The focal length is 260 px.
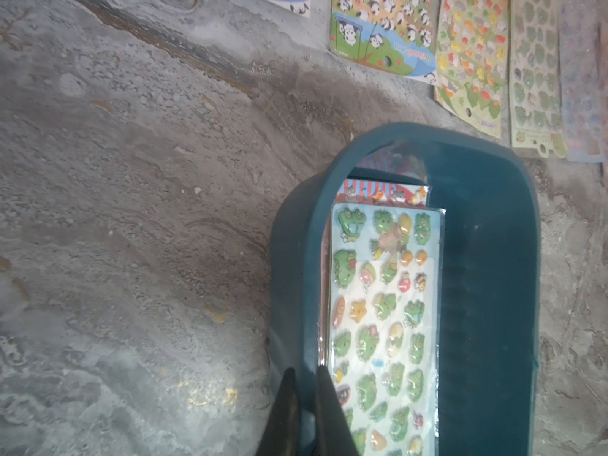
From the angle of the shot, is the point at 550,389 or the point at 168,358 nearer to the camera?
the point at 168,358

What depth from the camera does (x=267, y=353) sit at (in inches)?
6.18

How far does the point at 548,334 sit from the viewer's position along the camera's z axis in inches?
11.16

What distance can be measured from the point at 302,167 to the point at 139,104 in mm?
93

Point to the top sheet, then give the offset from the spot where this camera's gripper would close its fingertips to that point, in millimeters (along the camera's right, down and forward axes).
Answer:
(382,315), offset (44, -5, 52)

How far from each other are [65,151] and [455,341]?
0.796 feet

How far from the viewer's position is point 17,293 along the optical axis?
11.4 cm

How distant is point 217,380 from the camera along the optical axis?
0.477ft

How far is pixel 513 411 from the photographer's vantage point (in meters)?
0.145

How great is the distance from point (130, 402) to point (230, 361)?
0.050 meters

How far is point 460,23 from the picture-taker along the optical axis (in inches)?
9.00

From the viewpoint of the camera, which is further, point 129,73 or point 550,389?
point 550,389

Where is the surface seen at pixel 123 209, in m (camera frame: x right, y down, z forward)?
(-0.091, -0.009, 0.130)

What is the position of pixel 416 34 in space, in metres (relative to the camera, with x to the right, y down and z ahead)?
(0.090, -0.145, 0.206)

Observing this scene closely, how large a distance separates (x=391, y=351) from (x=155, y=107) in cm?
18.3

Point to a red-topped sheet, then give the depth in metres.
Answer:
(382, 193), 0.144 metres

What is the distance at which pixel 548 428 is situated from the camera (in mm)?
281

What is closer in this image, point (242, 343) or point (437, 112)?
point (242, 343)

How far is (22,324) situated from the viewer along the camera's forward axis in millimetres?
114
